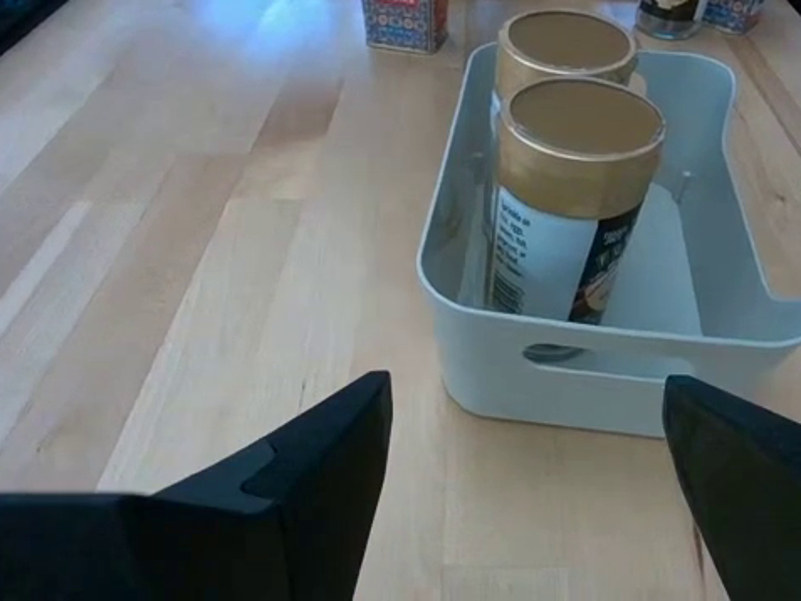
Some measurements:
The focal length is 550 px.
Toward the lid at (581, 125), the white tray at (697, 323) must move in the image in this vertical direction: up.
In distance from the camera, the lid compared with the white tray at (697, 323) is closer.
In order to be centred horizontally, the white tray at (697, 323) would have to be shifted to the left.
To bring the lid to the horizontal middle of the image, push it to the left.
